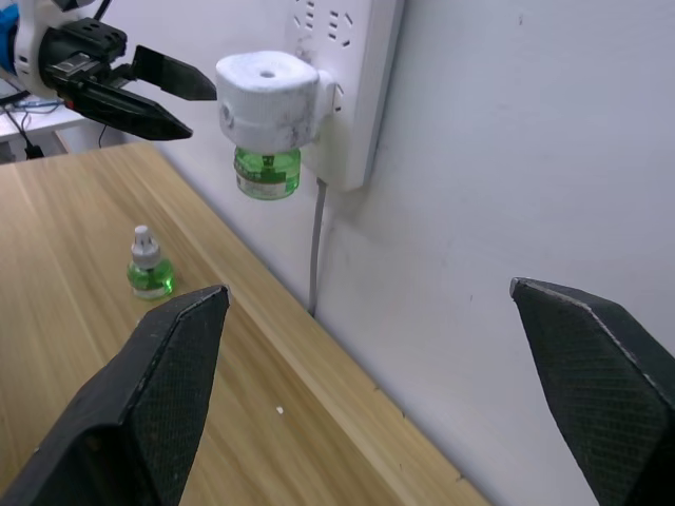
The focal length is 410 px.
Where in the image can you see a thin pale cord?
(315, 254)

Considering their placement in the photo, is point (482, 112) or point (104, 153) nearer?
point (482, 112)

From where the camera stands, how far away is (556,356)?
84 millimetres

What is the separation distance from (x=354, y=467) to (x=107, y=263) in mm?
338

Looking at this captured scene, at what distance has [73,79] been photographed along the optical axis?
271 millimetres

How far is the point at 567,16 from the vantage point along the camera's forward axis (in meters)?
0.185

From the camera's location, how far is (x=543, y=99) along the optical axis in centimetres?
20.5

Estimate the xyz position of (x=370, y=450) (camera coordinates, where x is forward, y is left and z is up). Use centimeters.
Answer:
(33.1, -2.7, -16.0)

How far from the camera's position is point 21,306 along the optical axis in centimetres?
38.9

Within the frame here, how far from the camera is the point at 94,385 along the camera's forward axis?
0.204 feet

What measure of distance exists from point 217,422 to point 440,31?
0.322 meters

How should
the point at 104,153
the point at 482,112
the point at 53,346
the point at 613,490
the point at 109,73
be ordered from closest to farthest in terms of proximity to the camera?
the point at 613,490 < the point at 482,112 < the point at 109,73 < the point at 53,346 < the point at 104,153

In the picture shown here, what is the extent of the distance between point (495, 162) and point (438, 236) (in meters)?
0.069

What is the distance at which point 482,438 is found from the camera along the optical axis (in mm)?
321

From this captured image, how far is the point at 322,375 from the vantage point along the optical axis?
1.239ft

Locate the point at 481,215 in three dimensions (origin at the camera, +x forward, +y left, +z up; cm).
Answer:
(25.5, -9.0, 2.3)

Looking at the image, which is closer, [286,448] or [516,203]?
[516,203]

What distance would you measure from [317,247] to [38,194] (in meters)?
0.404
